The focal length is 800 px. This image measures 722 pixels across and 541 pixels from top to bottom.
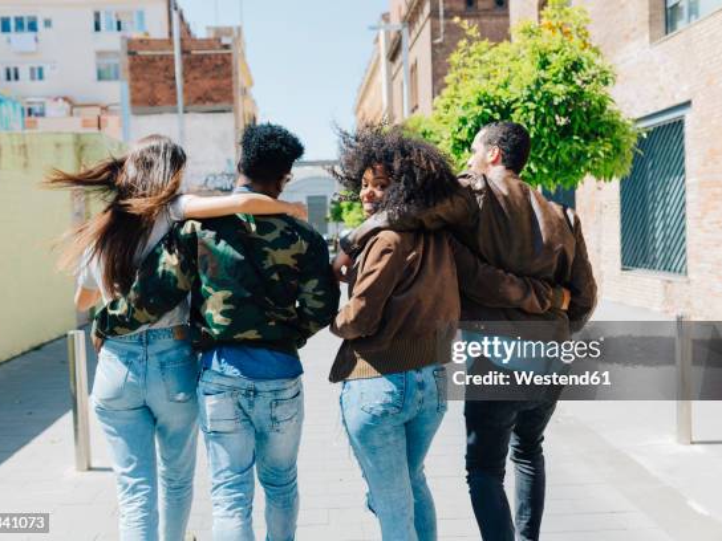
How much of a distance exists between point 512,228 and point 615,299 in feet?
43.5

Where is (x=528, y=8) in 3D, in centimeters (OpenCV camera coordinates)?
(414, -646, 1966)

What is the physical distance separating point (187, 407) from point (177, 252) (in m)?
0.62

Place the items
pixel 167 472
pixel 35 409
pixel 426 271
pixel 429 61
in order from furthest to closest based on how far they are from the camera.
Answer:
pixel 429 61
pixel 35 409
pixel 167 472
pixel 426 271

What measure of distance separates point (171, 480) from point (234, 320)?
0.85 meters

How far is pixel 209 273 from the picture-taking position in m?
2.85

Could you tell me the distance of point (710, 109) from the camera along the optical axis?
11.3 meters

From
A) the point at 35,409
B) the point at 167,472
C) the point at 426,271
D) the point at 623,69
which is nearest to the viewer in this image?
the point at 426,271

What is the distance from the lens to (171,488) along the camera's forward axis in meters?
3.23

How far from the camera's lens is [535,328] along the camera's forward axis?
303 cm

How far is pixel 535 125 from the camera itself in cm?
842

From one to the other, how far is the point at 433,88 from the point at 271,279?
29.0 meters

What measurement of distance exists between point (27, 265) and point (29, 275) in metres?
0.15

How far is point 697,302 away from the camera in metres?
11.9

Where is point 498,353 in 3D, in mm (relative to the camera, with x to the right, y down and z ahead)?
(527, 318, 3061)

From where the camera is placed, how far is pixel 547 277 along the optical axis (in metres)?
3.04

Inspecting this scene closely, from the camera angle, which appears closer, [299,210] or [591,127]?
[299,210]

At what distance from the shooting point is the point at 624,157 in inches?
352

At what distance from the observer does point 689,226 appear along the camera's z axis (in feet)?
39.8

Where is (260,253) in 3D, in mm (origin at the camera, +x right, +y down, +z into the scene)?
(-355, -59, 2825)

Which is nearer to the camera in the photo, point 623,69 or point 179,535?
point 179,535

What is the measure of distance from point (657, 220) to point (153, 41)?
33.7 meters

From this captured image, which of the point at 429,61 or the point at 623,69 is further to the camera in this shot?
the point at 429,61
